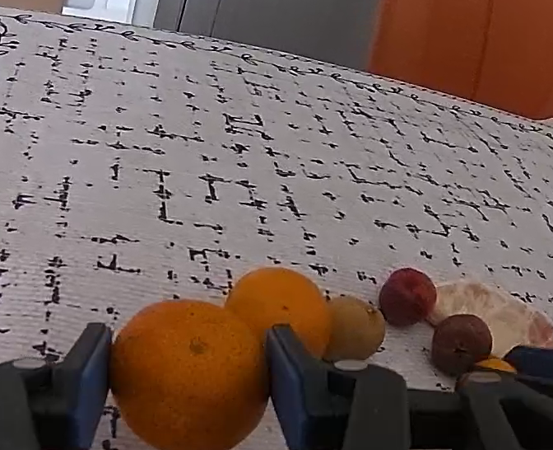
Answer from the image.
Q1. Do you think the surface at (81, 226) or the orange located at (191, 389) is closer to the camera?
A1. The orange located at (191, 389)

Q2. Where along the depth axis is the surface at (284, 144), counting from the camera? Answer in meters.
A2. 0.369 m

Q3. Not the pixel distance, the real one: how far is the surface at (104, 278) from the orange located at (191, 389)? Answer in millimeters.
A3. 112 mm

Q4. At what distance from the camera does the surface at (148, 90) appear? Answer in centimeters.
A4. 37.3 cm

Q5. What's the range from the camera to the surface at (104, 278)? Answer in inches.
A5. 8.9 in

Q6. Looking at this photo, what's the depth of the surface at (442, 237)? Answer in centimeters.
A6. 33.1 cm

